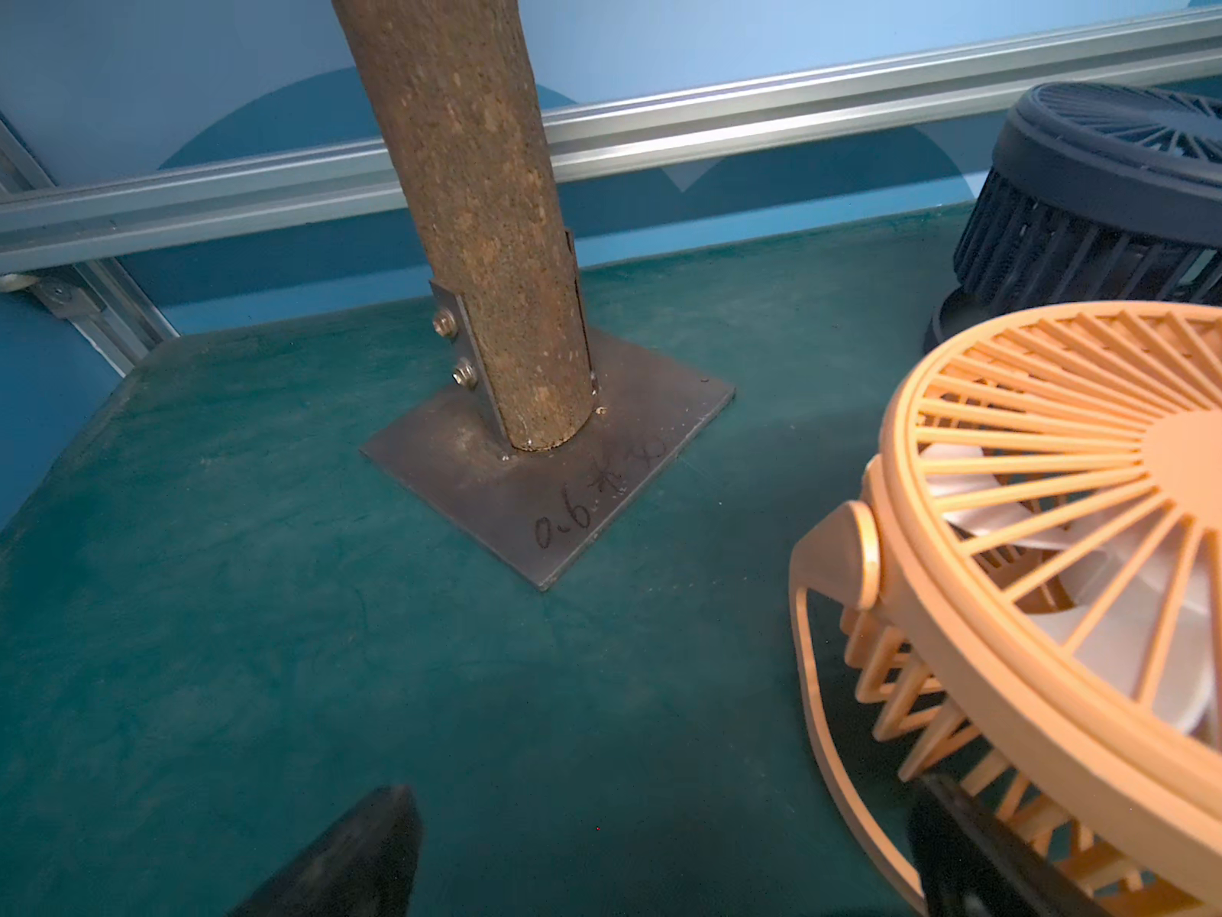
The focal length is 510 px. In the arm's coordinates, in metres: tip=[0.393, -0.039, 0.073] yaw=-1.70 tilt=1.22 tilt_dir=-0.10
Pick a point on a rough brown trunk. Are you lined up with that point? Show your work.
Rough brown trunk: pixel (481, 215)
Where the gripper would land, going straight down: (683, 855)
Offset right in the image ≈ -0.059 m
Offset up in the image ≈ 0.155 m
Image right, in the arm's axes = (cos(yaw), sin(yaw)) = (cos(-1.70), sin(-1.70)) = (-0.129, -0.992)
Image up, in the arm's axes = (-sin(yaw), cos(yaw)) = (0.992, -0.129)
Move = offset right × image right + offset up × image up = -0.059 × (-0.129, -0.992) + 0.155 × (0.992, -0.129) = (0.161, 0.039) m
Goal = tip + move = (0.393, -0.039) + (0.161, 0.039) = (0.554, 0.000) m
Length of the move = √(0.161² + 0.039²) = 0.166 m
Lined up (within 0.02 m)? 0.166 ≥ 0.02, so no
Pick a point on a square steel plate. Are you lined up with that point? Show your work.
Square steel plate: pixel (574, 493)
Where the gripper would land, going straight down: (683, 855)
Offset right in the image ≈ -0.046 m
Offset up in the image ≈ 0.128 m
Image right, in the arm's axes = (cos(yaw), sin(yaw)) = (cos(-1.70), sin(-1.70)) = (-0.129, -0.992)
Image up, in the arm's axes = (-sin(yaw), cos(yaw)) = (0.992, -0.129)
Move = offset right × image right + offset up × image up = -0.046 × (-0.129, -0.992) + 0.128 × (0.992, -0.129) = (0.133, 0.029) m
Goal = tip + move = (0.393, -0.039) + (0.133, 0.029) = (0.526, -0.010) m
Length of the move = √(0.133² + 0.029²) = 0.136 m
Lined up (within 0.02 m)? 0.136 ≥ 0.02, so no
